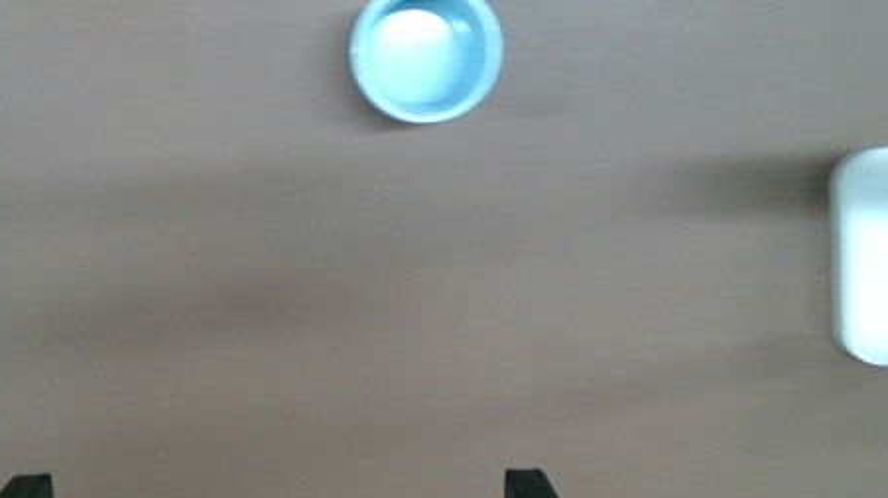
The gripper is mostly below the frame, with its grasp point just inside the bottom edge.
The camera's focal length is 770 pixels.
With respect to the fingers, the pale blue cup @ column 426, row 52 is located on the right.
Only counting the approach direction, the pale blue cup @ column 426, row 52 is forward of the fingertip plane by 16.1 inches.
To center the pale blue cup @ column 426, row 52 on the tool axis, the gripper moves 3.3 inches right and 5.0 inches up.
